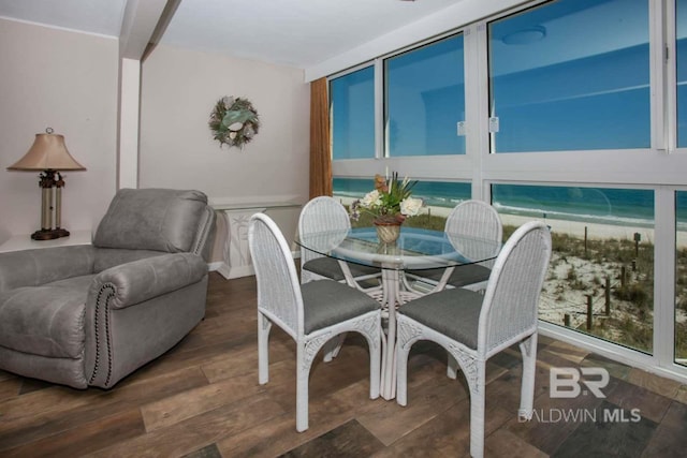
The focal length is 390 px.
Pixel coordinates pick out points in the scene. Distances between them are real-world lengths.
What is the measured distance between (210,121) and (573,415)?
3.93 metres

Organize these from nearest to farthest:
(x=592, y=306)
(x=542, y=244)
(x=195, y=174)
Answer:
(x=542, y=244) → (x=592, y=306) → (x=195, y=174)

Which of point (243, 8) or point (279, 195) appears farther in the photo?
point (279, 195)

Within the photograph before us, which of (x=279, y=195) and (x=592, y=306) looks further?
(x=279, y=195)

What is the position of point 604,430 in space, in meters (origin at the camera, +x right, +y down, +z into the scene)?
(1.11, 0.86, 1.65)

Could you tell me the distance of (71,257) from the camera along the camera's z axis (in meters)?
2.52

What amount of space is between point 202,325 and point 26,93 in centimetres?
250

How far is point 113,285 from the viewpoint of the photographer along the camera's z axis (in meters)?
1.84

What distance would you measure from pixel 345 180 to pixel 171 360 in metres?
2.76

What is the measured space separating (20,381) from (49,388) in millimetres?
202

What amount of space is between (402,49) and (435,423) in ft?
9.85

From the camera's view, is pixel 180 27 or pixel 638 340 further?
pixel 180 27

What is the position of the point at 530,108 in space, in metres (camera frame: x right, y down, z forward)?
(1.29, -0.83, 2.69)

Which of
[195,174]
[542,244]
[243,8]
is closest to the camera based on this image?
[542,244]

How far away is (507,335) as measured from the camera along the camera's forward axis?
5.09 feet

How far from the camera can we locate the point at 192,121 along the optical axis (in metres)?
4.02

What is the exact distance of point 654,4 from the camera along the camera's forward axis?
2045 mm

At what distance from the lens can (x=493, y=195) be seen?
115 inches

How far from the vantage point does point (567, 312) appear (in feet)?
8.48

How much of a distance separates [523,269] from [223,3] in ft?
9.10

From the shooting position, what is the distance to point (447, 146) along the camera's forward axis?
3242mm

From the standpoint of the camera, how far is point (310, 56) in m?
4.17

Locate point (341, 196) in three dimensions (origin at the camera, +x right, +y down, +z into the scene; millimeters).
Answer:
(-19, -374, 4523)
